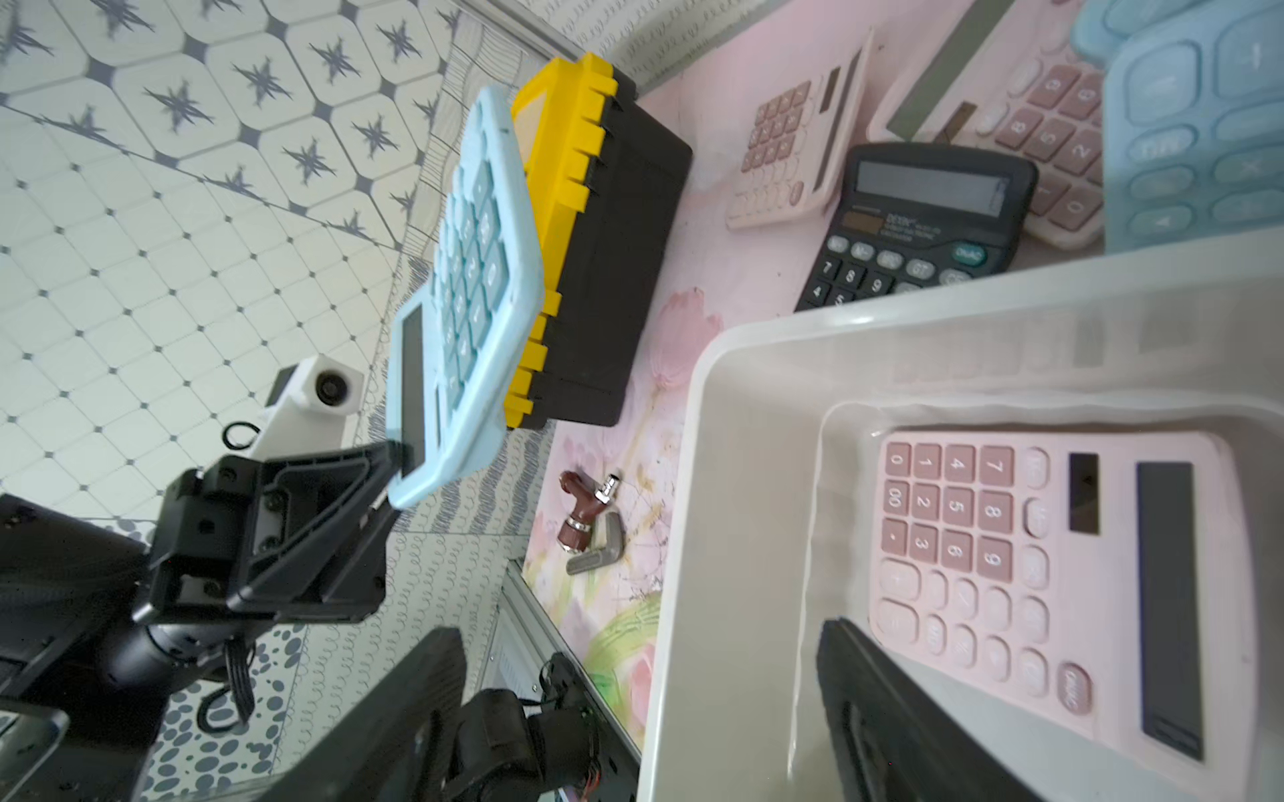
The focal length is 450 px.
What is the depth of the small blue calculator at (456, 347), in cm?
17.9
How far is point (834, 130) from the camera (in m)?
0.333
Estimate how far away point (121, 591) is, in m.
0.224
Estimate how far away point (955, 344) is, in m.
0.172
